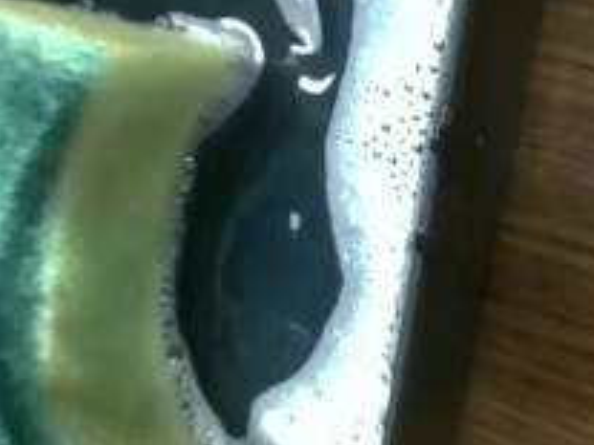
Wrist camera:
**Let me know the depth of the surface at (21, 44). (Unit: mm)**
approximately 116 millimeters

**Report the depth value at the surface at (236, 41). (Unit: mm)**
approximately 131 millimeters

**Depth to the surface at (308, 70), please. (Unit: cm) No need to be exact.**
approximately 13 centimeters

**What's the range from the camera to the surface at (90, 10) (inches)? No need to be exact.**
approximately 6 inches

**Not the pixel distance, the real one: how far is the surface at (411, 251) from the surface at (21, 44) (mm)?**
approximately 52 millimeters

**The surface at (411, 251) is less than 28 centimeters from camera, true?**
yep

